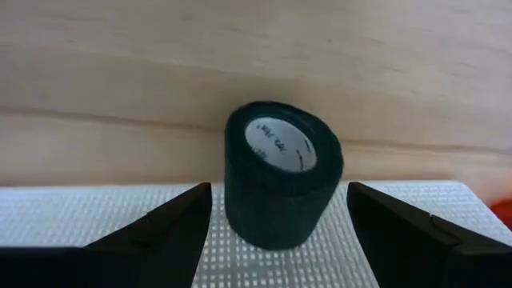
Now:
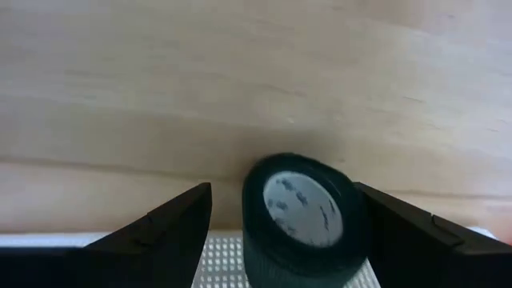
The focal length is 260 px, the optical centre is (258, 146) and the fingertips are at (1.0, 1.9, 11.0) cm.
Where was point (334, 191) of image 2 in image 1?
[309, 131]
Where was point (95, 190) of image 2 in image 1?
[86, 143]
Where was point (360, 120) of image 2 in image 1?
[327, 65]
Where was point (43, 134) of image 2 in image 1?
[32, 81]
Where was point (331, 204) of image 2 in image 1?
[306, 142]
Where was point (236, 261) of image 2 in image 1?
[219, 208]
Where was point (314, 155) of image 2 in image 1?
[289, 102]
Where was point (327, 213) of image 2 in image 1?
[303, 154]
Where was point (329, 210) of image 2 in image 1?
[304, 148]
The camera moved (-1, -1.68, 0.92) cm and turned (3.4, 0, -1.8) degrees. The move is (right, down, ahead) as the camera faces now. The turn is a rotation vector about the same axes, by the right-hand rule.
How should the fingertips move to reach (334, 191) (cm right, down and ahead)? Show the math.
Same point in image 1: (309, 131)
Lens distortion: small
Without the rotation = (309, 131) rotated by (-3.4, 0, 1.8) degrees = (309, 148)
Disparity in y = 148 - 191 = -43 px
Pixels from centre = 148 - 146 = 2 px
Depth = (focal length × move down - pixels from centre × move ahead) / disparity = (260 × (-1.68) - 2 × 0.92) / (-43) = (-436.8 - 1.84) / (-43) = -438.64 / (-43) = 10.2 cm
Right of the camera = (x - centre x) × depth / focal length = (334 - 258) × 10.2 / 260 = 3.0 cm
Down from the camera = (y - centre y) × depth / focal length = (191 - 146) × 10.2 / 260 = 1.8 cm
Offset = (right, down, depth) - fingertips = (3.0, 1.8, 10.2) - (1.0, 1.9, 11.0) = (2.0, -0.1, -0.8) cm
Between the fingers? maybe
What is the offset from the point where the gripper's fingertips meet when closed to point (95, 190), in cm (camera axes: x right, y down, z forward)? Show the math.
Same point in image 1: (86, 143)
Lens distortion: small
Without the rotation = (86, 143) rotated by (-3.4, 0, 1.8) degrees = (86, 153)
Disparity in y = 153 - 190 = -37 px
Pixels from centre = 153 - 146 = 7 px
Depth = (focal length × move down - pixels from centre × move ahead) / disparity = (260 × (-1.68) - 7 × 0.92) / (-37) = (-436.8 - 6.44) / (-37) = -443.24 / (-37) = 12.0 cm
Right of the camera = (x - centre x) × depth / focal length = (95 - 258) × 12.0 / 260 = -7.5 cm
Down from the camera = (y - centre y) × depth / focal length = (190 - 146) × 12.0 / 260 = 2.0 cm
Offset = (right, down, depth) - fingertips = (-7.5, 2.0, 12.0) - (1.0, 1.9, 11.0) = (-8.5, 0.1, 1.0) cm
Between the fingers? no
